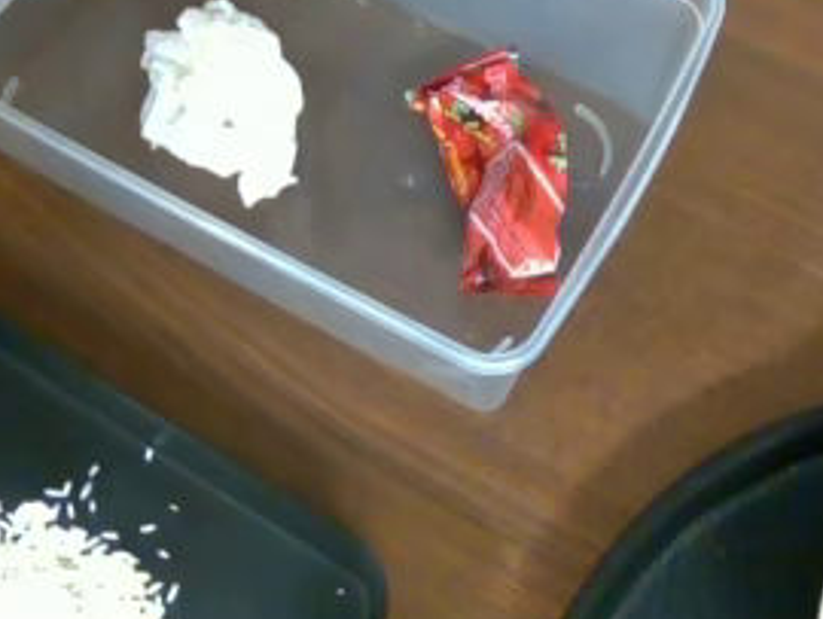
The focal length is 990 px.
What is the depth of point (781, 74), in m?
0.480
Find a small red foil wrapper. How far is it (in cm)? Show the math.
Pixel: (489, 111)
Opposite edges: (472, 66), (538, 294)
Span in pixels = sqrt((538 - 472)^2 + (294 - 66)^2) = 237 px
True span: about 10.7 cm
Depth = focal length * true span / span in pixels = 990 * 10.7 / 237 = 44.7 cm
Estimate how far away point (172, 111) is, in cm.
43.7
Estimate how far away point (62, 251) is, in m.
0.438
